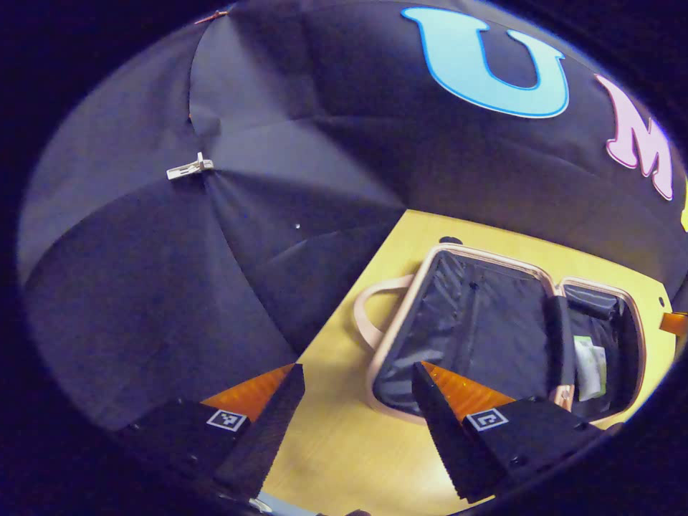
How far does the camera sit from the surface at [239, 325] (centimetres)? 49.3 centimetres
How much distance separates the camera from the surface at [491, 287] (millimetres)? 306 millimetres
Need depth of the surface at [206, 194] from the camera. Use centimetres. 41.5 centimetres
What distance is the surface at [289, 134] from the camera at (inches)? 17.2 inches
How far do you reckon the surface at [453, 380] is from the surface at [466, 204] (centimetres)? 51.0 centimetres
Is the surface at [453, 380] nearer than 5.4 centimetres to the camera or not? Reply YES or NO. NO
